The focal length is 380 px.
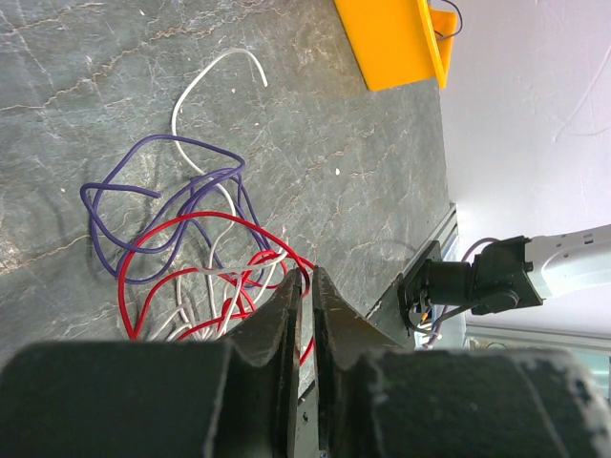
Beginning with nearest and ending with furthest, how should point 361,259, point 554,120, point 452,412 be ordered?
1. point 452,412
2. point 361,259
3. point 554,120

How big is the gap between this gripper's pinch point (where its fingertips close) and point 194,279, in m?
0.075

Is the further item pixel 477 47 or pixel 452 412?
pixel 477 47

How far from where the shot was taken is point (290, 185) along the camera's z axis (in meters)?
0.272

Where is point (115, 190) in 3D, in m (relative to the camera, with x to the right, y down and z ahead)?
(-0.084, -0.017, 0.159)

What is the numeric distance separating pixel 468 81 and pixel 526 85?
0.320ft

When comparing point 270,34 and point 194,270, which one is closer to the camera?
point 194,270

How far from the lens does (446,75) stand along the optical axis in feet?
1.182

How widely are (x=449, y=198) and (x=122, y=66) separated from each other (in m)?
0.684

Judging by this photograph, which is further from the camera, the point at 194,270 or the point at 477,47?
the point at 477,47

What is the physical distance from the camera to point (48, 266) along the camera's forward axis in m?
0.137

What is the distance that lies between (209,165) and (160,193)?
0.036m

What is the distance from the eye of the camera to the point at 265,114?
24.9cm

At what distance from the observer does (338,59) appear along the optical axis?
343mm

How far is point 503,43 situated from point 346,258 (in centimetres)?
55.3

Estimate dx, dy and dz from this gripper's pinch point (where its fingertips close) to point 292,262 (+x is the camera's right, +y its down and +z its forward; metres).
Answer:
(-0.011, 0.004, 0.120)

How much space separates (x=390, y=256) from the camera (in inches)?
17.68

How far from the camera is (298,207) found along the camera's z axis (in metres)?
0.280

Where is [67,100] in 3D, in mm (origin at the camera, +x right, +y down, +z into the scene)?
(-95, -50, 144)

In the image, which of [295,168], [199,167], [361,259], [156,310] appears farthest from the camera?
[361,259]

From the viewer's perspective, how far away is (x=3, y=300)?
0.410 ft

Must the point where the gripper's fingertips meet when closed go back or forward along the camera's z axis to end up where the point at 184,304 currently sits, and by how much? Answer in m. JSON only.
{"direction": "forward", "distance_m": 0.038}

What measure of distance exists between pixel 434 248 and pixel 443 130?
10.66 inches

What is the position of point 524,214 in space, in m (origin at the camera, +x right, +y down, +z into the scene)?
(0.423, -0.031, 0.737)

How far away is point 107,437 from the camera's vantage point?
29 millimetres

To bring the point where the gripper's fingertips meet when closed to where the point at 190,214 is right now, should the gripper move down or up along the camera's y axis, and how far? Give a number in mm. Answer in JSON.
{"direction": "up", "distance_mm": 27}

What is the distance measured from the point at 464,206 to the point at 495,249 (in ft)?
1.055
